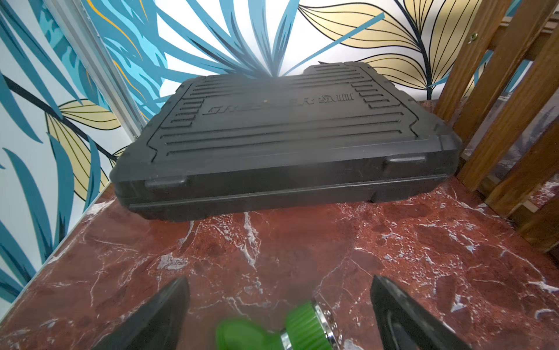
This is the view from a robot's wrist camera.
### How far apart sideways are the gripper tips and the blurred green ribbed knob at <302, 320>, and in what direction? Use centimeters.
1.5 right

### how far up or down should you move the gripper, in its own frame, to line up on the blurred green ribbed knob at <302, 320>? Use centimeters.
5.2 down

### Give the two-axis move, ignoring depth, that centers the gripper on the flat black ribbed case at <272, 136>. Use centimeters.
0.8 left; 2.5 up

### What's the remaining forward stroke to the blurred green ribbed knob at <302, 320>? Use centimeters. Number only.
1.3

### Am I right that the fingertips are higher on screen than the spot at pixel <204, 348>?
yes

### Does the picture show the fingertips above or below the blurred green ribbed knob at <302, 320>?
above

